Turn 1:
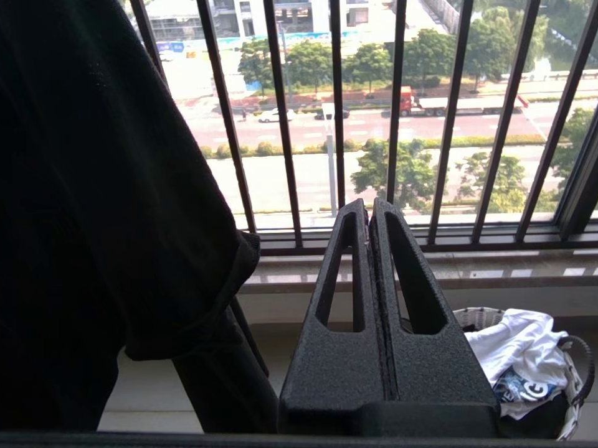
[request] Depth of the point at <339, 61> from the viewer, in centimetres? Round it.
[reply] 90
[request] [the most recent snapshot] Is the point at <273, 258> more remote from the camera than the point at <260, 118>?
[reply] Yes.
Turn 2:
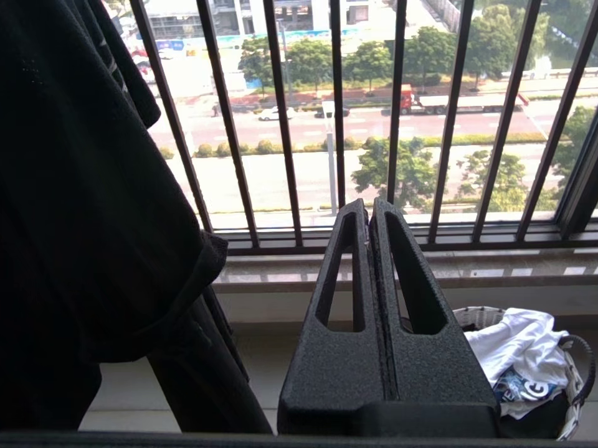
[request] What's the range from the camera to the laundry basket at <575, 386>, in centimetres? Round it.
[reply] 81
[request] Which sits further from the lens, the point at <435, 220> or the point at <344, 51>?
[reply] point at <435, 220>
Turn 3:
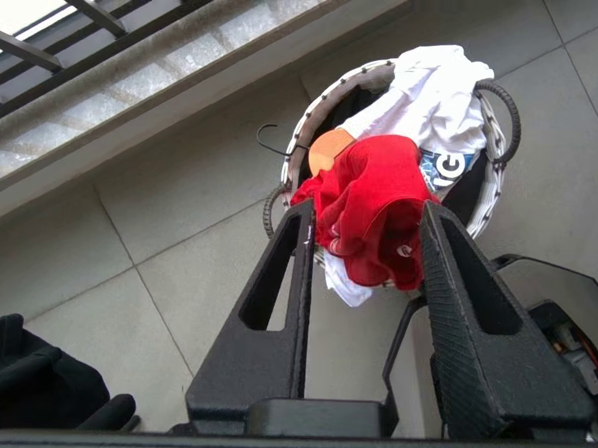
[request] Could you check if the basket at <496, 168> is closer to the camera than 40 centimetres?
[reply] No.
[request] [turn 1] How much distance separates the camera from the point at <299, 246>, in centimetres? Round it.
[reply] 123
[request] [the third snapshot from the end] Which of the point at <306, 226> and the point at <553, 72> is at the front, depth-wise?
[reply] point at <553, 72>
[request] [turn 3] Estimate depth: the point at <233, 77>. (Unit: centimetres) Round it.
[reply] 89
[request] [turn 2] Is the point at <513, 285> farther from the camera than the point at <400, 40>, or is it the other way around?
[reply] point at <513, 285>
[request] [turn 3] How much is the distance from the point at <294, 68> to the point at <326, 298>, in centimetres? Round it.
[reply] 58
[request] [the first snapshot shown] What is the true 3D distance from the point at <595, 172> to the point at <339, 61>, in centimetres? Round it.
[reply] 75
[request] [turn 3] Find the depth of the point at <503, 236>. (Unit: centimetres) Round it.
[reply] 98
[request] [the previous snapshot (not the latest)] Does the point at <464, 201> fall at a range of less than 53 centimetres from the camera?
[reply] No.
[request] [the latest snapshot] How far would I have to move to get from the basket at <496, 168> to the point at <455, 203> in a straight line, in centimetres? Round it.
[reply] 9
